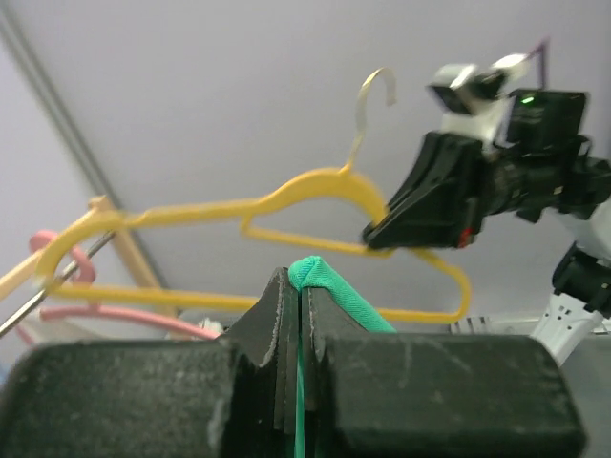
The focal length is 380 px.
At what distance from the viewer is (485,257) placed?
799 millimetres

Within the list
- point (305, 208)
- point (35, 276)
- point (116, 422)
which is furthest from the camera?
point (305, 208)

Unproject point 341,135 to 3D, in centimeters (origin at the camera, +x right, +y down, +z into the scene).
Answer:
(6.6, -18.0, 71.1)

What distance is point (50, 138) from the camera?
2.410ft

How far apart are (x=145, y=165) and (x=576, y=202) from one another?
76.9 centimetres

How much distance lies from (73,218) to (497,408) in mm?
900

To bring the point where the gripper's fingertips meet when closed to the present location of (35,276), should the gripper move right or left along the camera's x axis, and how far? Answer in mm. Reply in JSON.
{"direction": "left", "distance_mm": 178}

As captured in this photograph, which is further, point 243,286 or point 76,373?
point 243,286

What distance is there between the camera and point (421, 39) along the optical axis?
0.604m

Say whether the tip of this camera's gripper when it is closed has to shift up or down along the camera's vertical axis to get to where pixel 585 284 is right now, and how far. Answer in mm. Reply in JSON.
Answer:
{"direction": "down", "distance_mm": 60}

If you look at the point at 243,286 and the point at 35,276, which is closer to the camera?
the point at 35,276

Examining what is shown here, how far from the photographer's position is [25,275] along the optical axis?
14.57 inches

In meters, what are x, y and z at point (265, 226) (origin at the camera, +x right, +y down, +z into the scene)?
(-0.092, -0.010, 0.855)

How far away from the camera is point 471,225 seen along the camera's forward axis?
0.338 meters

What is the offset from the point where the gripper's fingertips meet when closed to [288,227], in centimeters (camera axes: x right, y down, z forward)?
(-3.6, -2.6, 69.7)

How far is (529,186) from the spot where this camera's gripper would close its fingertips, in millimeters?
304

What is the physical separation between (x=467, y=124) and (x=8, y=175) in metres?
0.747

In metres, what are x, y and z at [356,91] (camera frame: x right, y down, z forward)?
(0.089, -0.248, 0.663)

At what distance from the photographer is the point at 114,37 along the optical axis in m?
0.670

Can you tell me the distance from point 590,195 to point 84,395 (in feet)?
1.549

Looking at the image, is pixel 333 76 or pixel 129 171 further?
pixel 129 171

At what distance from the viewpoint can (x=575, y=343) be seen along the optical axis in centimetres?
55.3

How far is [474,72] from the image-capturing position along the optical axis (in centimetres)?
30.9

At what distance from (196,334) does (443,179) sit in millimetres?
300

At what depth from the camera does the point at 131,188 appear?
85.2 cm

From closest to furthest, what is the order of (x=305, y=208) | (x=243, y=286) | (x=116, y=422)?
(x=116, y=422), (x=305, y=208), (x=243, y=286)

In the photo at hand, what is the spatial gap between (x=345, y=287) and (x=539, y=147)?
319 mm
